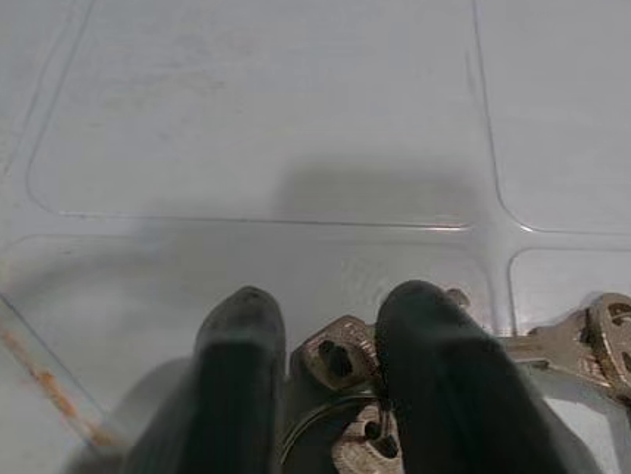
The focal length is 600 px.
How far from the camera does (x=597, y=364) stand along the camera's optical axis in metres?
0.12

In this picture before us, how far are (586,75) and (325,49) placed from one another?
0.08 m

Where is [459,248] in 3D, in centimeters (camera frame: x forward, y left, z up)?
(14.4, -3.4, -0.3)

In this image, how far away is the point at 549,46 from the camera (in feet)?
0.64

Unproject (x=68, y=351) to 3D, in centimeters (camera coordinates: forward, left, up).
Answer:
(11.4, 4.8, -2.2)

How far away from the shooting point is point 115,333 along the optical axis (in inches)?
4.61

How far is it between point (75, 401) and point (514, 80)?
14.9 centimetres

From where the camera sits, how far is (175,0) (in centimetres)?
17.9

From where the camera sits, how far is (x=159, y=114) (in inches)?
6.06

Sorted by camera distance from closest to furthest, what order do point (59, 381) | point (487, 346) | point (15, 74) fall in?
point (487, 346) < point (59, 381) < point (15, 74)

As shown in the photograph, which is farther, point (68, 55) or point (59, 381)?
point (68, 55)

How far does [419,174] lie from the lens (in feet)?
0.51

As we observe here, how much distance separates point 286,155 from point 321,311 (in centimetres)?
4.5

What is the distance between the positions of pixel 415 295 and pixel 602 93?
121 millimetres

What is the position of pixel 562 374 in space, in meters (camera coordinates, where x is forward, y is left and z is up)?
(0.124, -0.051, -0.029)

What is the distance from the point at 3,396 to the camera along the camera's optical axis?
107mm

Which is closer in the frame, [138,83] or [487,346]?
[487,346]

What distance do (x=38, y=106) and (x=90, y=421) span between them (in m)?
0.08

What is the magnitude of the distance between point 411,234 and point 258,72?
0.06 meters

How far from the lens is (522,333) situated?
134 mm

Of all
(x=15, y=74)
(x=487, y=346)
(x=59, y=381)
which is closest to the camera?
(x=487, y=346)

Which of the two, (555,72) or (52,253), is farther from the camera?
(555,72)

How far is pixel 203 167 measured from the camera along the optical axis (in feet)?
0.48
